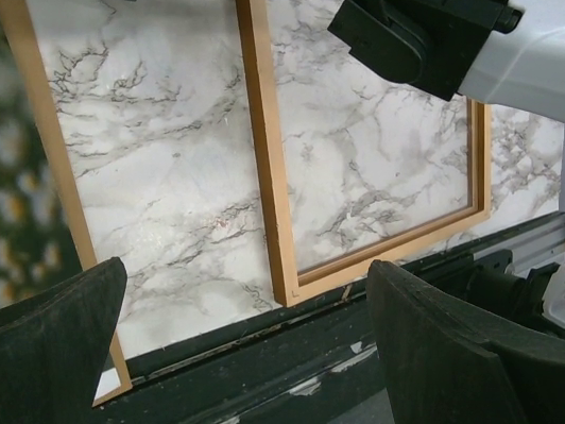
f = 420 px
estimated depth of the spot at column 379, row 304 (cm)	13.5
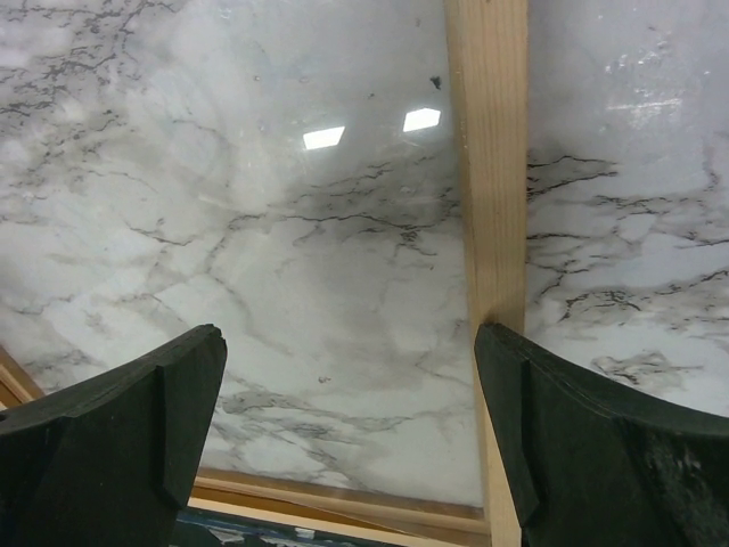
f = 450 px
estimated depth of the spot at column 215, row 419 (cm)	27.1
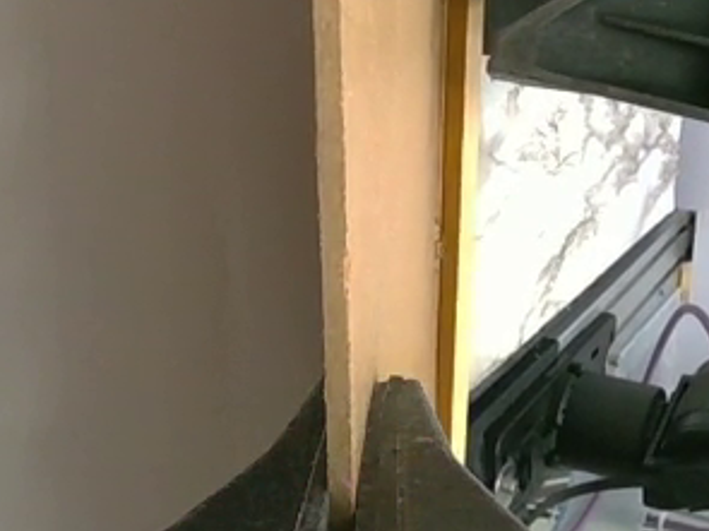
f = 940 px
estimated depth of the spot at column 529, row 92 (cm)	48.1
